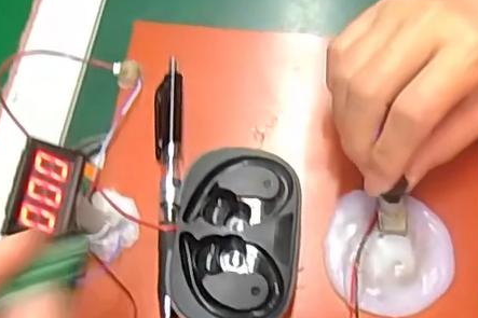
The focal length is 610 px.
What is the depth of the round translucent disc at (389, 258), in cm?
30.4
